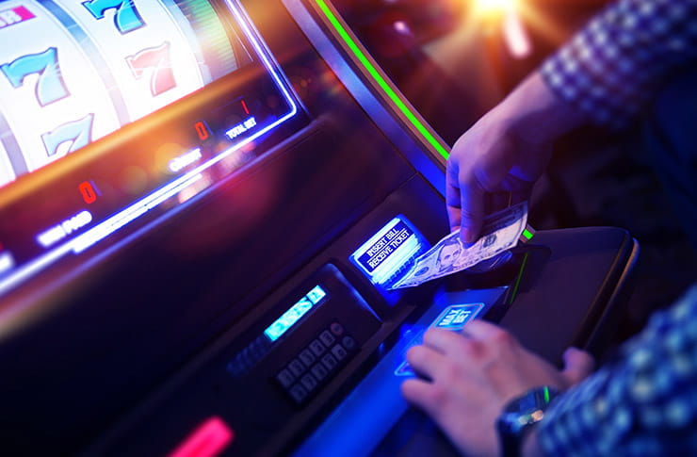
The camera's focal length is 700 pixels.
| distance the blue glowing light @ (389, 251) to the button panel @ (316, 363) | 14 centimetres |
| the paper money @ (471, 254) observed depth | 63 centimetres |
